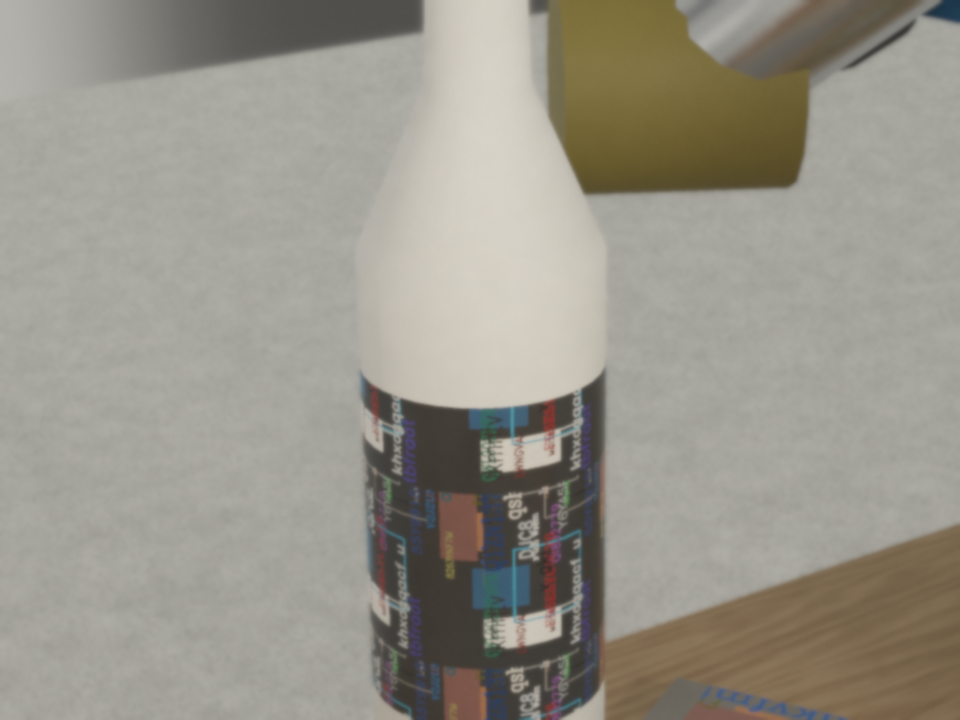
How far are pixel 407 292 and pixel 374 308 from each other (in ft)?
0.056

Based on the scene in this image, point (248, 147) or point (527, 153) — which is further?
point (248, 147)

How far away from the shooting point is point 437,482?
2.093ft

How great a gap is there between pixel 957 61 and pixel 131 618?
3040mm

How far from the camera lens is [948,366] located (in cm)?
332.6

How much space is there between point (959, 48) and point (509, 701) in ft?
15.456

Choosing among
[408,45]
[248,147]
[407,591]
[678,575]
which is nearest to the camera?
[407,591]

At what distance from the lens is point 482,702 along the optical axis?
0.664 metres

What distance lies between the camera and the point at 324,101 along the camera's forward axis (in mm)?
4812

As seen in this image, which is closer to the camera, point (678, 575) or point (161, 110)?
point (678, 575)

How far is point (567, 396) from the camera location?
2.083 feet

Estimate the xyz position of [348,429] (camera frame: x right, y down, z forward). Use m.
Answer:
(-0.192, 0.102, 3.144)

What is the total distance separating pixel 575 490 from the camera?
0.649 m

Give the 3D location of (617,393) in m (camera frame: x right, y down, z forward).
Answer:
(0.208, 0.051, 3.250)

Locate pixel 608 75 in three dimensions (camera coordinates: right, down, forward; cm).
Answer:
(4.6, -10.2, 77.1)

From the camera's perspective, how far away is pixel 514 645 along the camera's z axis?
25.88 inches

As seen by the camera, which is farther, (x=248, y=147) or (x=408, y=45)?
(x=408, y=45)

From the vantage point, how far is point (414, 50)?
5228 millimetres

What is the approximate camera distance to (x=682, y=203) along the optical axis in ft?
13.429

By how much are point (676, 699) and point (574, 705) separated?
7.4 cm

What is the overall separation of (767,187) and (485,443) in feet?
0.762

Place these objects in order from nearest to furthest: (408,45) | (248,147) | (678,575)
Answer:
(678,575) → (248,147) → (408,45)

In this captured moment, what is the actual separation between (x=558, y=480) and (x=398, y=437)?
0.050 m
